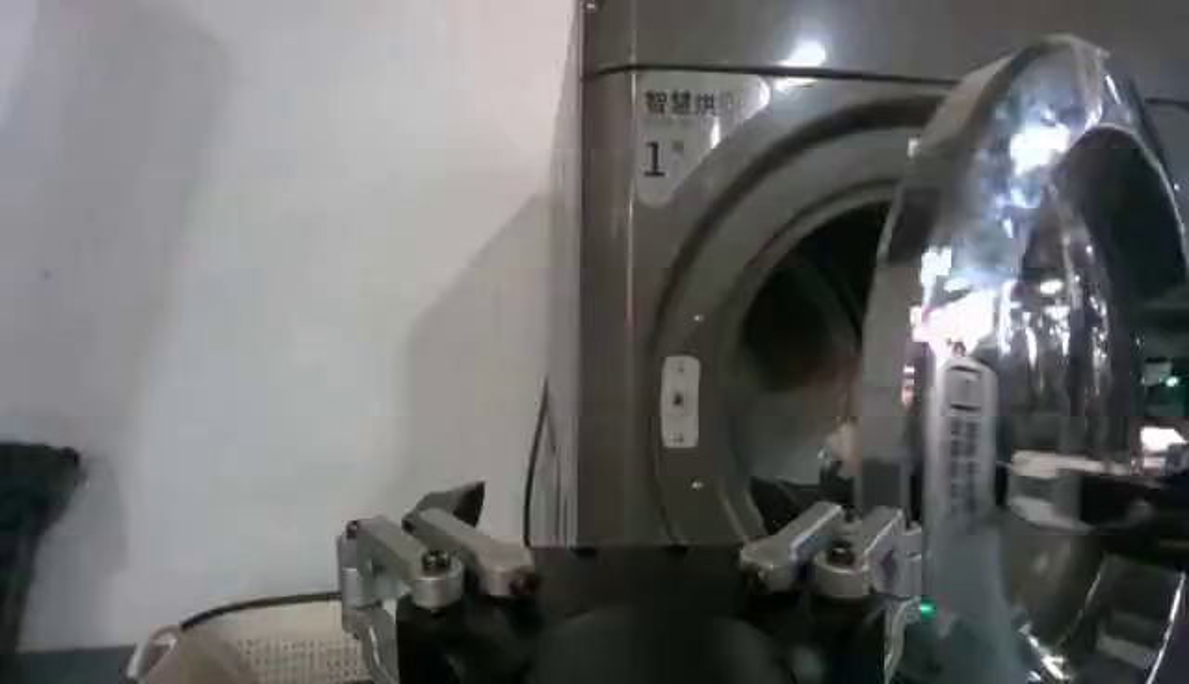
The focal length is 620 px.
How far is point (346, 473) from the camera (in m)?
1.249
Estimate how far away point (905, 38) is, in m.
0.575
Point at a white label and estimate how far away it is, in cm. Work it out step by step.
Pixel: (682, 368)
Endpoints: (678, 447), (680, 356)
Span in pixels = sqrt((680 - 678)^2 + (447 - 356)^2) = 91 px
True span ≈ 8.4 cm
Depth = focal length * true span / span in pixels = 620 * 8.4 / 91 = 57.2 cm
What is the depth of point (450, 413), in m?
1.268
